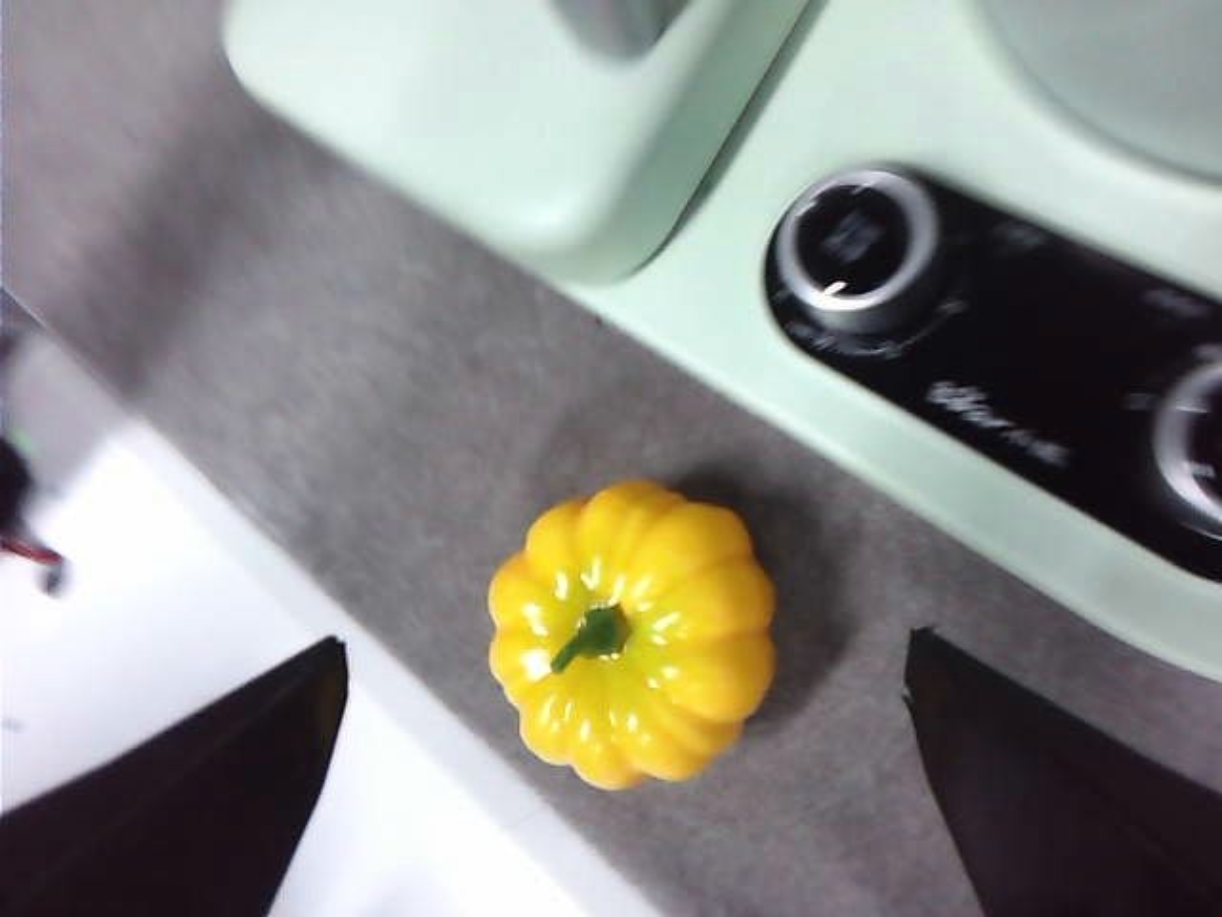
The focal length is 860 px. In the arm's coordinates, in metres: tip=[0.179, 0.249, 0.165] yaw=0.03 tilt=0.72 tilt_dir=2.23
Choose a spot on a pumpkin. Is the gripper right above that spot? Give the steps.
Pumpkin: at (631, 633)
Where the gripper would land: (854, 646)
Gap right in the image ≈ -0.046 m
Gap up in the image ≈ 0.003 m
Image right, in the arm's axes = (cos(yaw), sin(yaw)) = (cos(0.03), sin(0.03)) = (1.000, 0.030)
Image up, in the arm's axes = (-sin(yaw), cos(yaw)) = (-0.030, 1.000)
Move = gap right * image right + gap up * image up = -0.046 * (1.000, 0.030) + 0.003 * (-0.030, 1.000) = (-0.046, 0.002) m
Goal = tip + move = (0.179, 0.249) + (-0.046, 0.002) = (0.133, 0.251) m
Length of the move = sqrt((-0.046)^2 + 0.002^2) = 0.046 m
Lined up (within 0.02 m)? 0.046 >= 0.02, so no
